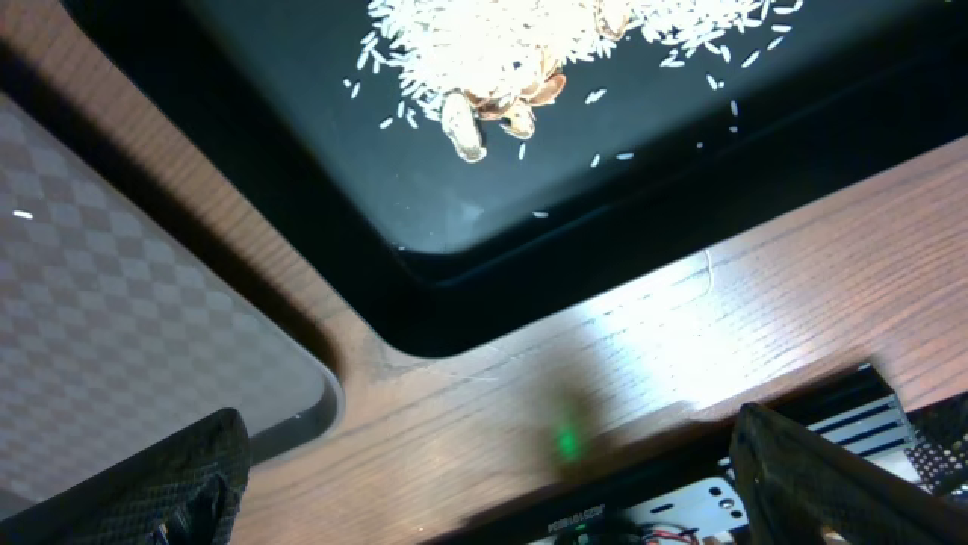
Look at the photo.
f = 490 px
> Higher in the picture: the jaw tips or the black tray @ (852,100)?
The black tray @ (852,100).
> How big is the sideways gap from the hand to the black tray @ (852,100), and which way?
Right by 13.9 cm.
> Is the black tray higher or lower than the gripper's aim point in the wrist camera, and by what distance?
Up by 5.3 cm.
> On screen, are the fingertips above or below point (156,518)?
Above.
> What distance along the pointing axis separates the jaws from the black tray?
Approximately 12.1 cm.
